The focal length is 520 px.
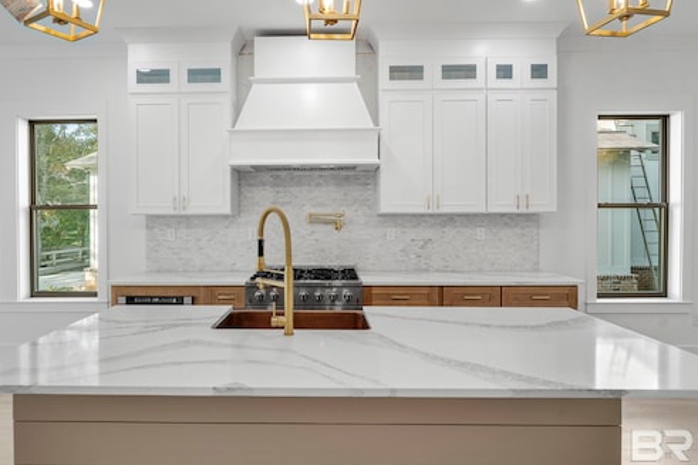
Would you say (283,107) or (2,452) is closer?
(2,452)

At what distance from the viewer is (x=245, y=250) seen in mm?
4859

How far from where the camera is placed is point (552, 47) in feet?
14.7

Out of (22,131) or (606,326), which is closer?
(606,326)

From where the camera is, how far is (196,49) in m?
4.38

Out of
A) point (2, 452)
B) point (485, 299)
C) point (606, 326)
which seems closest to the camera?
point (606, 326)

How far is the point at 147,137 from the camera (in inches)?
173

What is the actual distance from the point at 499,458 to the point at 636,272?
13.8ft

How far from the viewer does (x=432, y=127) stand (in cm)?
447

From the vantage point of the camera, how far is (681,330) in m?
5.01

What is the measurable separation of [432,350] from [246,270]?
3.30 metres

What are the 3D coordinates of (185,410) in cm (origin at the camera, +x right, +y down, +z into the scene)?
(-50, 55, 160)

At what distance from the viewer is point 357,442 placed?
1.62 meters

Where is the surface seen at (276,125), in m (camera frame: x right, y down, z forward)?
(-0.60, -0.88, 4.26)

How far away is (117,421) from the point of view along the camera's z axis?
1589 mm

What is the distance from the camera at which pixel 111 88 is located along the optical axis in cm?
481

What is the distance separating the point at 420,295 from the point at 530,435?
252cm

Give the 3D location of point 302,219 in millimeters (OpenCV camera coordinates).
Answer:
(-443, -121, 4871)

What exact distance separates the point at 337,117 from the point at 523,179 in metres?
1.67

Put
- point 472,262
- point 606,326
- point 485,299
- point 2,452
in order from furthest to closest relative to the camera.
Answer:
point 472,262, point 485,299, point 2,452, point 606,326

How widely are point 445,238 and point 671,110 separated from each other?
7.79 ft

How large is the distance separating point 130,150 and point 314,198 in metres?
1.69

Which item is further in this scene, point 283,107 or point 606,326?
point 283,107
